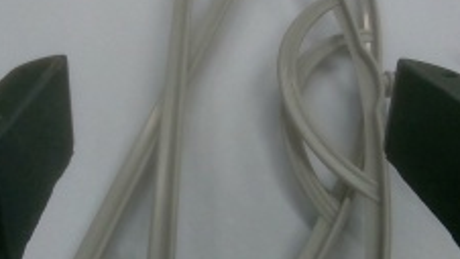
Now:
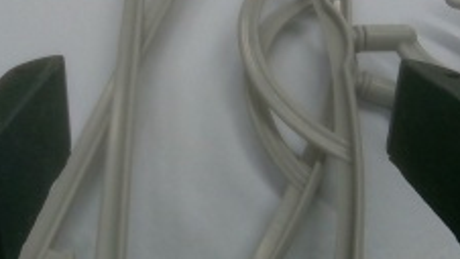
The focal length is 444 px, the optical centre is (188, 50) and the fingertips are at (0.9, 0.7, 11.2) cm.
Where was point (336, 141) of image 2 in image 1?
[365, 180]
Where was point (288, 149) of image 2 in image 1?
[319, 183]
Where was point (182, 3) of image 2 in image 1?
[224, 31]
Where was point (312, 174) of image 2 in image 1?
[341, 209]
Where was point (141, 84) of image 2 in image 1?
[188, 105]
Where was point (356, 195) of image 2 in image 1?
[382, 233]
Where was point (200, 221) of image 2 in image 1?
[236, 243]
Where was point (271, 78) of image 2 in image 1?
[305, 110]
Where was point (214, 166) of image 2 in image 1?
[250, 192]
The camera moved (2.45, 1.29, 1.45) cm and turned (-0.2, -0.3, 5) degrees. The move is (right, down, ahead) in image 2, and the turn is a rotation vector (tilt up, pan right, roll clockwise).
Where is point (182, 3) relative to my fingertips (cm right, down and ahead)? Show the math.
In image 1: (224, 31)
Lens distortion: small
Without the rotation = (224, 31) rotated by (0.2, 0.3, -5) degrees = (224, 26)
Parallax in x = 224 − 182 = 42 px
Pixels from centre = 224 − 188 = 36 px
Depth = (focal length × move right − pixels from centre × move ahead) / parallax = (444 × 2.45 − 36 × 1.45) / 42 = (1087.8 − 52.2) / 42 = 1035.6 / 42 = 24.7 cm
Right of the camera = (x − centre x) × depth / focal length = (182 − 188) × 24.7 / 444 = -0.3 cm
Down from the camera = (y − centre y) × depth / focal length = (3 − 50) × 24.7 / 444 = -2.6 cm
Offset = (right, down, depth) − fingertips = (-0.3, -2.6, 24.7) − (0.9, 0.7, 11.2) = (-1.2, -3.3, 13.5) cm
Would the fingertips close on that exact spot? no
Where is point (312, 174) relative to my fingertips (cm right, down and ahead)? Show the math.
In image 1: (341, 209)
Lens distortion: small
Without the rotation = (341, 209) rotated by (0.2, 0.3, -5) degrees = (357, 194)
Parallax in x = 357 − 312 = 45 px
Pixels from centre = 357 − 188 = 169 px
Depth = (focal length × move right − pixels from centre × move ahead) / parallax = (444 × 2.45 − 169 × 1.45) / 45 = (1087.8 − 245.05) / 45 = 842.75 / 45 = 18.7 cm
Right of the camera = (x − centre x) × depth / focal length = (312 − 188) × 18.7 / 444 = 5.2 cm
Down from the camera = (y − centre y) × depth / focal length = (174 − 50) × 18.7 / 444 = 5.2 cm
Offset = (right, down, depth) − fingertips = (5.2, 5.2, 18.7) − (0.9, 0.7, 11.2) = (4.3, 4.5, 7.5) cm
Would the fingertips close on that exact spot? no
